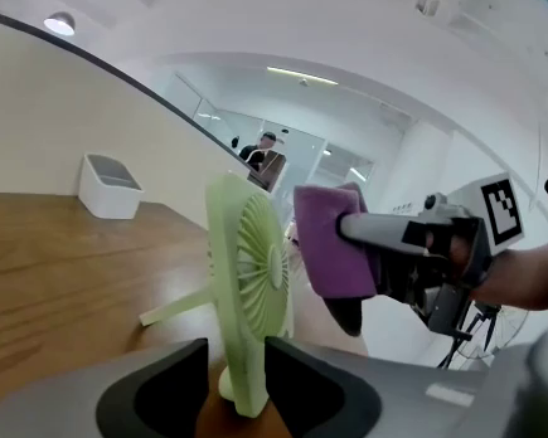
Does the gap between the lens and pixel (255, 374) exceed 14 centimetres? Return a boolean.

false

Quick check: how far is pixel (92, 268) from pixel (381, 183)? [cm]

approx. 376.1 centimetres

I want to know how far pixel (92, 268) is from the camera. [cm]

approx. 14.3 centimetres

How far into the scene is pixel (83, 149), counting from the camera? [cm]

approx. 25.2 centimetres

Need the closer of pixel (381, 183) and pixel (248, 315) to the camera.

pixel (248, 315)

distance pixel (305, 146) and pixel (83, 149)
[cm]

approx. 367.0 centimetres

